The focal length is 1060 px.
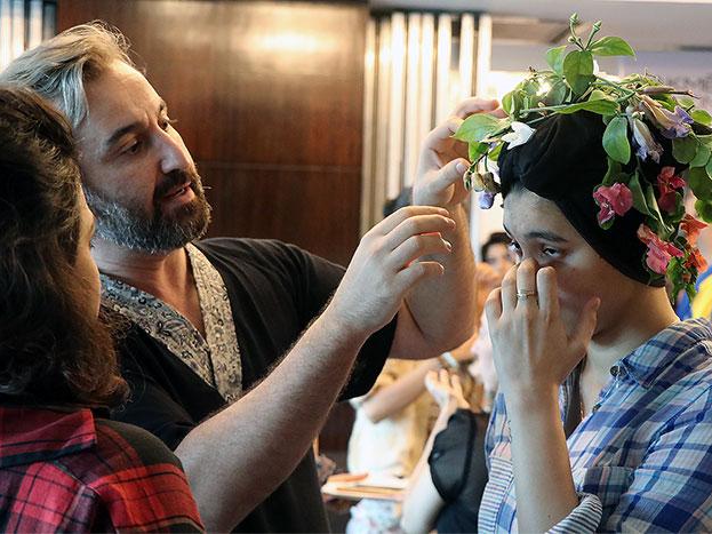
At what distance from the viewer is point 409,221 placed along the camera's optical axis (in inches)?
60.1

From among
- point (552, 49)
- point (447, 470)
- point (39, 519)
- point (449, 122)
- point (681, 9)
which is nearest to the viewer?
point (39, 519)

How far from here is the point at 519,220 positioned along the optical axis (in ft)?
4.98

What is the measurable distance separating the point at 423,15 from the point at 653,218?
5136mm

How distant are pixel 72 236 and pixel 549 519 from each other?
69 cm

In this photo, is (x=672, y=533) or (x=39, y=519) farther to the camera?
(x=672, y=533)

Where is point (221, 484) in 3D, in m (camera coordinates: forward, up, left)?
(1.62, -0.33, 0.21)

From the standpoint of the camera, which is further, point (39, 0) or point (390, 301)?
point (39, 0)

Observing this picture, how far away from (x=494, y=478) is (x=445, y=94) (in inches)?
194

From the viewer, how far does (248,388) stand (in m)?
1.88

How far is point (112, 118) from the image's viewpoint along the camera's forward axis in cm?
191

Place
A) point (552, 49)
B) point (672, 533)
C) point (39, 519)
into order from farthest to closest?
1. point (552, 49)
2. point (672, 533)
3. point (39, 519)

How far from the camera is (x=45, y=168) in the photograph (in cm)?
112

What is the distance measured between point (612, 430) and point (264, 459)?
523 mm

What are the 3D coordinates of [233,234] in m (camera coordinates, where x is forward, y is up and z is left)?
(6.08, 0.18, 0.70)

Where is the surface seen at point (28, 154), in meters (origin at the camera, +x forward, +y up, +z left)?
(1.11, 0.12, 0.34)

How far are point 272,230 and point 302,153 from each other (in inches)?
18.5

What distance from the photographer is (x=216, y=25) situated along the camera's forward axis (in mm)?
5931

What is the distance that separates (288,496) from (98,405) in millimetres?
769

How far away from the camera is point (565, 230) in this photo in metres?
1.49

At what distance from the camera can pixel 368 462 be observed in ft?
13.1

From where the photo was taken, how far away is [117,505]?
3.47 feet

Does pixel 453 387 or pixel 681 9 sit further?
pixel 681 9
